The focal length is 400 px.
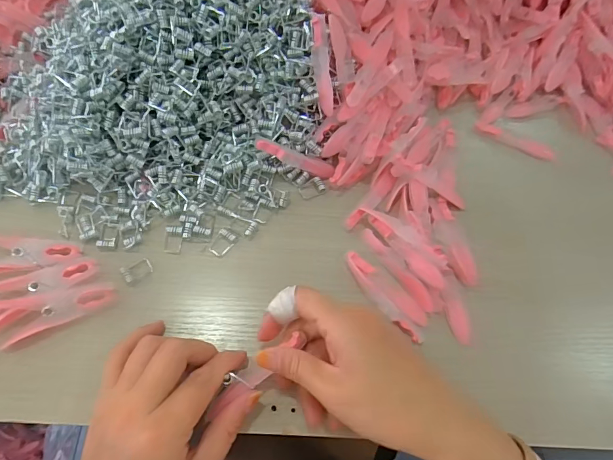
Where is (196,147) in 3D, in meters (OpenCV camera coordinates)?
(-0.095, -0.071, 0.337)

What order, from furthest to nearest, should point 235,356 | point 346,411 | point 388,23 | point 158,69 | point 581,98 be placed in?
point 581,98
point 388,23
point 158,69
point 235,356
point 346,411

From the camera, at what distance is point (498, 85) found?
16.65 inches

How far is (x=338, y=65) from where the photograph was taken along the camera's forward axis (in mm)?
344

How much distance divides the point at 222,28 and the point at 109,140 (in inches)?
5.13

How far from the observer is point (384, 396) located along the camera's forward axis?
219mm

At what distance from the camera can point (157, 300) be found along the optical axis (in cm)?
29.2

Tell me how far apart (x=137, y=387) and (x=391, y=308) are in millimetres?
184

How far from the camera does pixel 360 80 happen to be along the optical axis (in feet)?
1.13

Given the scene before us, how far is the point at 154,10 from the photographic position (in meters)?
0.31

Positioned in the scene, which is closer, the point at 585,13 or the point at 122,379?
the point at 122,379

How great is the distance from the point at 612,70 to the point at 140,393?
519mm

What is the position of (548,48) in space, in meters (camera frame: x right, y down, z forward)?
(0.254, -0.192, 0.440)

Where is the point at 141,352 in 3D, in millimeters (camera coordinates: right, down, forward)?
(-104, 77, 243)

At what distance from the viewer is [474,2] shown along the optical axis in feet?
1.48

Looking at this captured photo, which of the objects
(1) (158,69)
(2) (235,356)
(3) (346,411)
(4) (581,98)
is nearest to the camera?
(3) (346,411)

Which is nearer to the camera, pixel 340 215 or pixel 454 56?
pixel 340 215

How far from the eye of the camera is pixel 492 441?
222 millimetres

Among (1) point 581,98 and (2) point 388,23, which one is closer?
(2) point 388,23

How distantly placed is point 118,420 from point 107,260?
12.7 cm

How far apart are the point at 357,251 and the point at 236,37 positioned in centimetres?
20.5

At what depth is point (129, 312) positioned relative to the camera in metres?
0.28

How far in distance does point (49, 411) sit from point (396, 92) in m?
0.37
